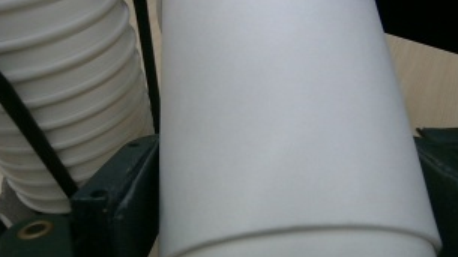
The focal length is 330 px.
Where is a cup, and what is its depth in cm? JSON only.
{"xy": [287, 123], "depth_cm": 6.4}
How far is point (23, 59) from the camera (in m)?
0.116
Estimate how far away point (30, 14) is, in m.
0.111
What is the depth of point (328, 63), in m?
0.070
